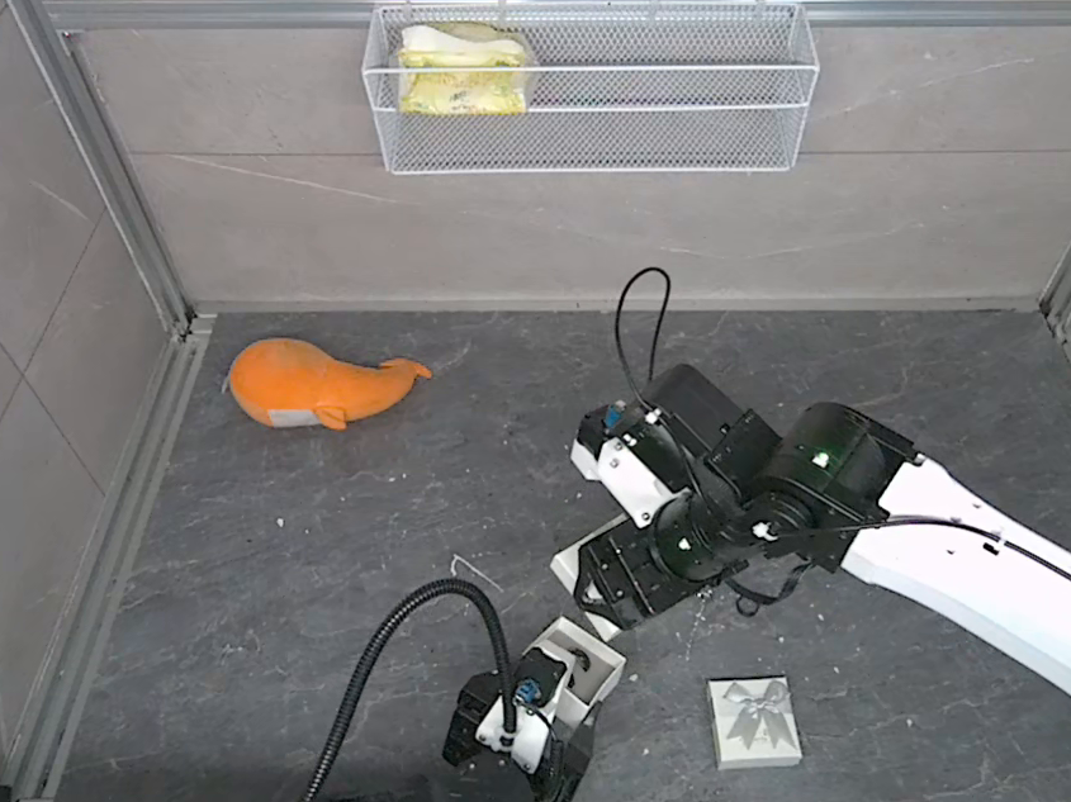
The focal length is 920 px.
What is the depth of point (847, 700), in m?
0.898
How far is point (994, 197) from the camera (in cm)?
113.1
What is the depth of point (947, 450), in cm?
108.3
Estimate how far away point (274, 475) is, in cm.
106.5
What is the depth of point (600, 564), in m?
0.640
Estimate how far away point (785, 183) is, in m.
1.115
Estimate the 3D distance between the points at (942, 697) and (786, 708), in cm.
16.9
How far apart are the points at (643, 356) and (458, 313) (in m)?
0.254
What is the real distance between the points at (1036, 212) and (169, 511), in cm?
109.5
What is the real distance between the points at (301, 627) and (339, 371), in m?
0.297
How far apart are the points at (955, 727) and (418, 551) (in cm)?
56.5
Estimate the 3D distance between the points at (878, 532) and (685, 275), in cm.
76.2
